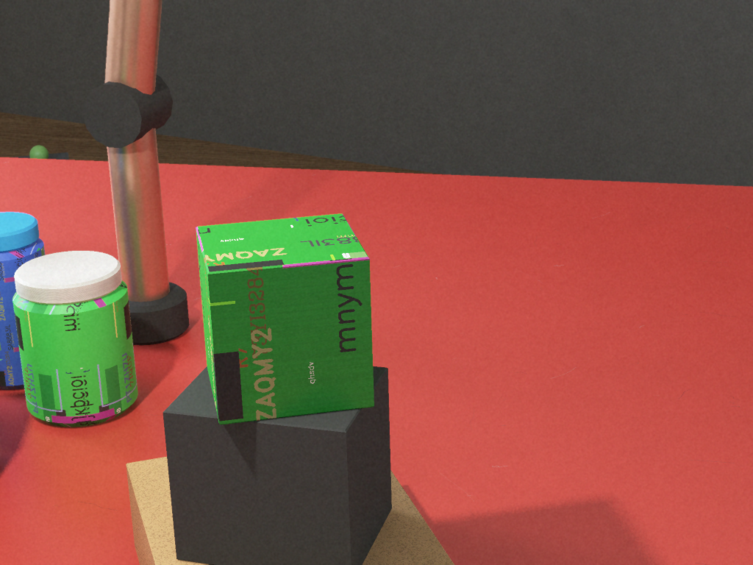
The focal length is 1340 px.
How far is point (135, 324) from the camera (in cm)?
111.3
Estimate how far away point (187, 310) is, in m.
1.143
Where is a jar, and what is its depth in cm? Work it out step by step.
Location: (75, 338)
Opposite edges: (64, 251), (87, 425)
Span in the image = sqrt((87 - 64)**2 + (425 - 251)**2) = 176 px
Physical span ~ 13.1 cm
Depth = focal length * physical span / span in the image = 1340 * 13.1 / 176 = 99.7 cm
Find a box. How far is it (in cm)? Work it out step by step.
Location: (286, 317)
Opposite edges: (280, 219), (297, 415)
Span in the image = sqrt((297 - 280)**2 + (415 - 219)**2) = 197 px
Physical span ~ 10.3 cm
Depth = focal length * physical span / span in the image = 1340 * 10.3 / 197 = 70.1 cm
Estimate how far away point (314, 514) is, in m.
0.674
